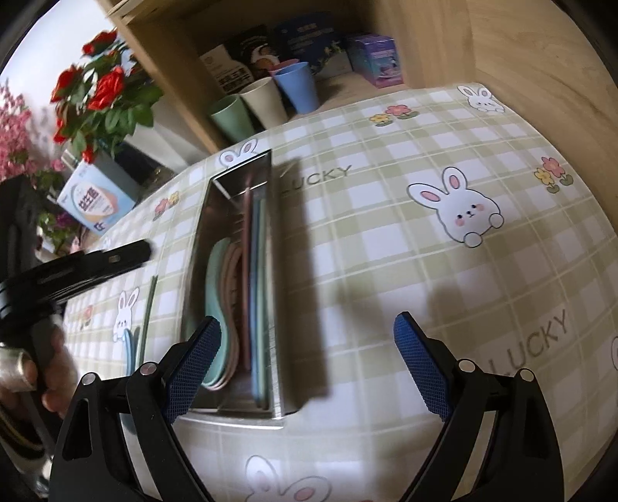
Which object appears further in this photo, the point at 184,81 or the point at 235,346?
the point at 184,81

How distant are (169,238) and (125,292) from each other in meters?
0.132

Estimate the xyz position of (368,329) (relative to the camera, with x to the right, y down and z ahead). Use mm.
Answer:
(47, 54, 168)

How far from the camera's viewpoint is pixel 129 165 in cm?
56.3

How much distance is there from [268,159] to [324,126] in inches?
5.52

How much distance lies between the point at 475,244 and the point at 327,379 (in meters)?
0.166

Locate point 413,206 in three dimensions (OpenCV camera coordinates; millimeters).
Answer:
(104, -48, 210)

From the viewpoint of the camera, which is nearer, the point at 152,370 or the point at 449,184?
the point at 152,370

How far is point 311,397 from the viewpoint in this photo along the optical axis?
15.6cm

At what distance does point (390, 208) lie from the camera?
217 mm

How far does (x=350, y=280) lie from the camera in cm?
19.5

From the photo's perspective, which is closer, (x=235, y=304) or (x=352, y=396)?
(x=352, y=396)

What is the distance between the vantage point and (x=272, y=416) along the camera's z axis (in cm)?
12.4

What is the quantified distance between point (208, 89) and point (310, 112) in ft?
0.783

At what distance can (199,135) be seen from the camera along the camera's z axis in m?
0.368

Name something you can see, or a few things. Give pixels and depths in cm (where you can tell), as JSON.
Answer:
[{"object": "wooden wall", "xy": [541, 58]}, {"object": "green utensil", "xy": [149, 309], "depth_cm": 27.7}, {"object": "checked rabbit tablecloth", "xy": [425, 270], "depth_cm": 17.5}, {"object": "light-blue box", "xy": [95, 201]}, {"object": "steel tray", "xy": [274, 270], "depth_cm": 18.4}]

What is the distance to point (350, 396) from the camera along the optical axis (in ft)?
0.482

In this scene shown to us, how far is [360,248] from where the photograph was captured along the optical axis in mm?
207
